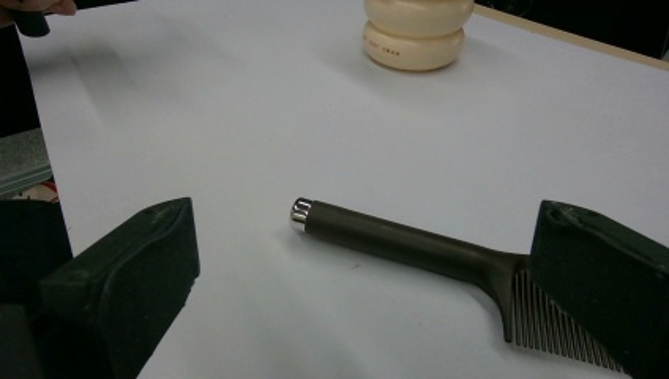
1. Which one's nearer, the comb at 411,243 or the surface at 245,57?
The comb at 411,243
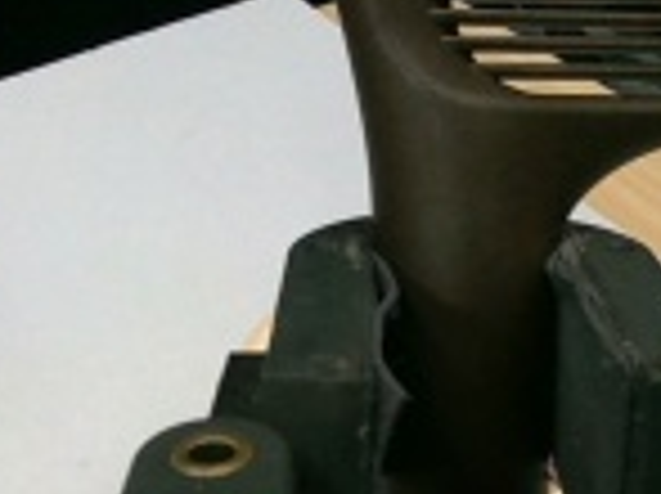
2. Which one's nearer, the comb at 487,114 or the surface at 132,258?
The comb at 487,114
